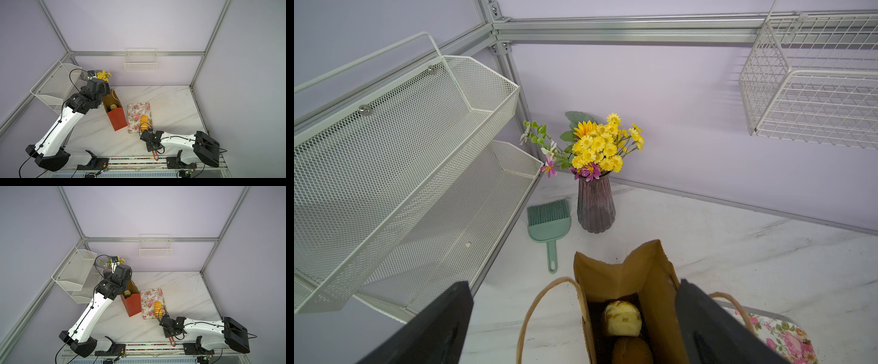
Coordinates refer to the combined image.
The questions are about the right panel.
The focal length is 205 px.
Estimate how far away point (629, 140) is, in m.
0.364
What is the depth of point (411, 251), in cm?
36.1
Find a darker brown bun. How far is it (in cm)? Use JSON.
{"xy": [633, 350], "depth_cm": 33.8}
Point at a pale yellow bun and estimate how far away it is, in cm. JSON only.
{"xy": [623, 318], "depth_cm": 35.0}
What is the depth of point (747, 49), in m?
0.338
